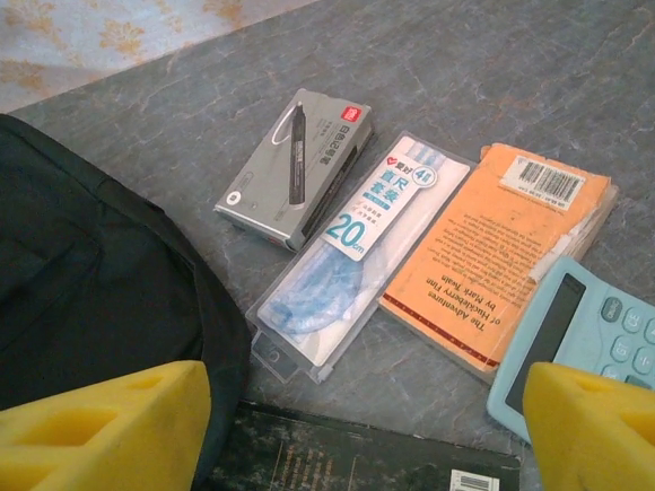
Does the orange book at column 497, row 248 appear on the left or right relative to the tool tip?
My answer: right.

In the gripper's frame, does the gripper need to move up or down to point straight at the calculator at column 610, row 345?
In the gripper frame, the vertical direction toward the calculator at column 610, row 345 is down.

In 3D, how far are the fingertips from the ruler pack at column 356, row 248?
It measures 11.0 in.

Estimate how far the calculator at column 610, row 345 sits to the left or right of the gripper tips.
6.1 in to the right.

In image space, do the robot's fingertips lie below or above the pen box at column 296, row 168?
The robot's fingertips appear below the pen box at column 296, row 168 in the picture.

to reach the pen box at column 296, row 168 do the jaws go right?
No.

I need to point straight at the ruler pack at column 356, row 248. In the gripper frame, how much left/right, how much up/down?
To line the gripper up with the ruler pack at column 356, row 248 in its own frame, it should move 0.3 in to the left and 4.5 in down.

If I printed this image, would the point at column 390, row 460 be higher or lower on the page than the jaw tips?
The point at column 390, row 460 is lower in the image.

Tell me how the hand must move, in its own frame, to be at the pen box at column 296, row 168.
The fingertips will meet the pen box at column 296, row 168 after a gripper-frame move of 2.5 in to the left, 2.4 in down and 12.0 in forward.

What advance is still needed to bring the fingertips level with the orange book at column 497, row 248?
8.7 in more.

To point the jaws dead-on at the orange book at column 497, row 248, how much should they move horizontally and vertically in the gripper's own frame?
Go 3.9 in to the right and 3.7 in down.

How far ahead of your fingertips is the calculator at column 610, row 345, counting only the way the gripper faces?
5.8 in from the fingertips.

